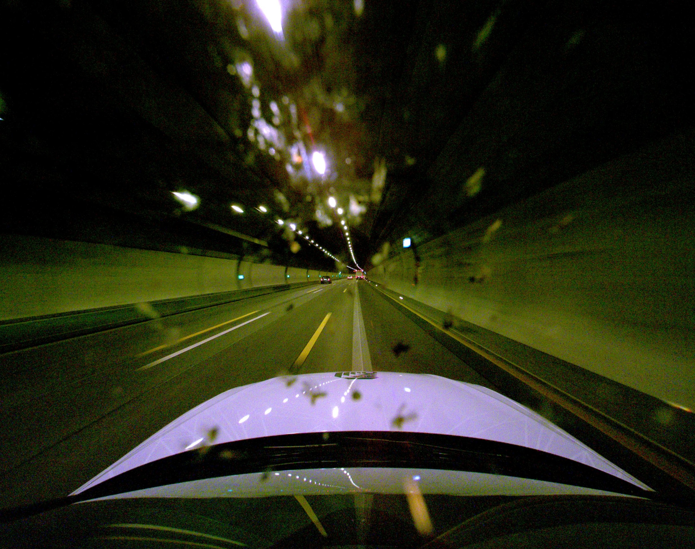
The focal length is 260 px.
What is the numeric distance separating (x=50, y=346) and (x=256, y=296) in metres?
13.3

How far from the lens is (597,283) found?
155 inches

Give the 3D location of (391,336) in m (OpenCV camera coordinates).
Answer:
(0.97, 1.55, 6.38)

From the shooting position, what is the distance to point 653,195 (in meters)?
3.18

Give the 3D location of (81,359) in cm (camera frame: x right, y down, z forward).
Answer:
(-509, 161, 488)

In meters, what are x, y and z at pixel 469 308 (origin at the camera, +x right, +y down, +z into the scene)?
(3.57, 1.07, 7.91)

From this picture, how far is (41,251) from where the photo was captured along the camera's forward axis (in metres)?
9.96

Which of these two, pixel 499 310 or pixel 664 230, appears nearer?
pixel 664 230

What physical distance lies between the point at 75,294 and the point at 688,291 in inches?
697

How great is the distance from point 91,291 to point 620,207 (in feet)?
58.4

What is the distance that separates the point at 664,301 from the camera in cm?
308

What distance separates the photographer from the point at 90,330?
23.0 ft

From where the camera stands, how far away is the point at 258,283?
1322 inches

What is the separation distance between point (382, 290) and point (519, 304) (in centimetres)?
1903

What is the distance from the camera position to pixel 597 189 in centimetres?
387

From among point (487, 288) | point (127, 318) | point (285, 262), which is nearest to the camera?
point (487, 288)

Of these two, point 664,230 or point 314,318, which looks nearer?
point 664,230

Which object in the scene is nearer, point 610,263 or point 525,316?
point 610,263

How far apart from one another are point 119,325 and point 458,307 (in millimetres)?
10642

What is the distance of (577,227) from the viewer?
4.30m

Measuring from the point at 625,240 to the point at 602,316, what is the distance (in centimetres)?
111

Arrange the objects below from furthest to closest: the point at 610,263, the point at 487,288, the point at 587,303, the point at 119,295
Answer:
the point at 119,295 → the point at 487,288 → the point at 587,303 → the point at 610,263

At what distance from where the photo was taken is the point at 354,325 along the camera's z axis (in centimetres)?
787
